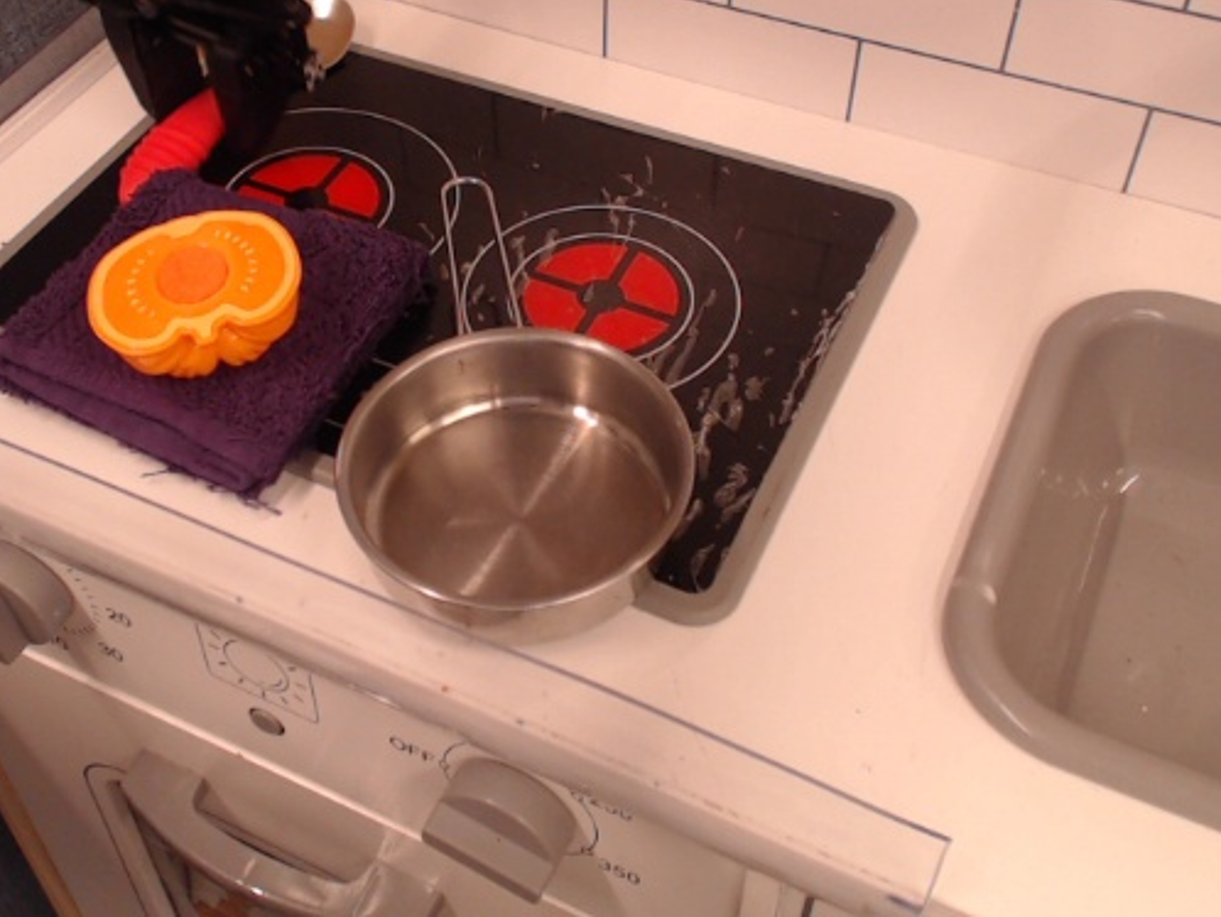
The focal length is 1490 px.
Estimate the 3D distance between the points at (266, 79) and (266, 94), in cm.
2.0
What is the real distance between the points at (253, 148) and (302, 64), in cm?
4.8
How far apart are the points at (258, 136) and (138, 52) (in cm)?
5.1
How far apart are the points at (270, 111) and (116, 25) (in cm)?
5.9
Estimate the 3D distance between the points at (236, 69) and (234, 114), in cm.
2.4
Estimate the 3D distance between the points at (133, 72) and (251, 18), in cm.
6.1
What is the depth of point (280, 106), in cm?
53.4
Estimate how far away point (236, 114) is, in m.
0.514
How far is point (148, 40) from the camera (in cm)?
52.4
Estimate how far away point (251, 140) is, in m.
0.522
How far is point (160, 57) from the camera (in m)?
0.533
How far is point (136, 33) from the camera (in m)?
0.517
